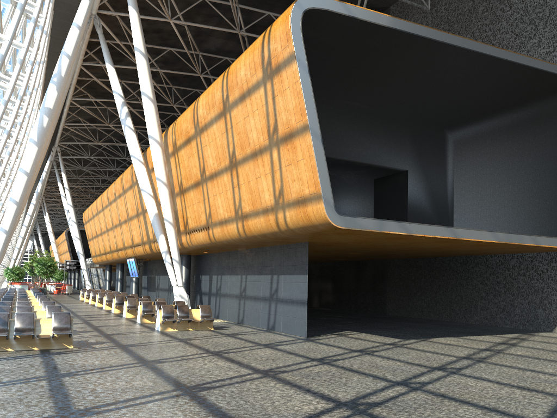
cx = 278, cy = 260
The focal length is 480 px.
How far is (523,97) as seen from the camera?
58.3 feet

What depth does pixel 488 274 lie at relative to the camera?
21611mm

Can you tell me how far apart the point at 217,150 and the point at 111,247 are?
23.3m

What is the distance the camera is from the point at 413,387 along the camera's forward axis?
8.13 meters

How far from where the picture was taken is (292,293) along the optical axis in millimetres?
15918

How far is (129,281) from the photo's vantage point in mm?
39712

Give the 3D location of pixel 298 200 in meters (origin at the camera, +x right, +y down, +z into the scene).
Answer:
(0.50, -1.52, 12.02)

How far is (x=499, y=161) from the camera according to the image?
1960 cm

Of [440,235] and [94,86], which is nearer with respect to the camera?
[440,235]

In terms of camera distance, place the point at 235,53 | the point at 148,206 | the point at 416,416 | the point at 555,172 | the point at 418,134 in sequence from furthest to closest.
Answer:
the point at 235,53, the point at 148,206, the point at 418,134, the point at 555,172, the point at 416,416

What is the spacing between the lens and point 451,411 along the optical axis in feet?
21.9

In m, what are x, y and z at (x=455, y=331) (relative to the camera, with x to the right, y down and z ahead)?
(6.82, 2.70, 18.47)

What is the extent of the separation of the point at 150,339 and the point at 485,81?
1365 centimetres

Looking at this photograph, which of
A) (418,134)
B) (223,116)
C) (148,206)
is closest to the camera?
(223,116)

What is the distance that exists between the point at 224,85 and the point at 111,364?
8856 millimetres

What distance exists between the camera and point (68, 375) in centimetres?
855

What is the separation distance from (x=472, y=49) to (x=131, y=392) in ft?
42.4

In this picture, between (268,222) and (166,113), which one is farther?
(166,113)

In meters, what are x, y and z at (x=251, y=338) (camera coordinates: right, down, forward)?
(-0.84, 2.37, 14.72)

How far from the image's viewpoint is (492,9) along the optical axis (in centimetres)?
2197

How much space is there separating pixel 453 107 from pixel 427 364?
1212 centimetres

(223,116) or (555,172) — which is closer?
(223,116)

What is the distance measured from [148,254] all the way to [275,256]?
12523 millimetres
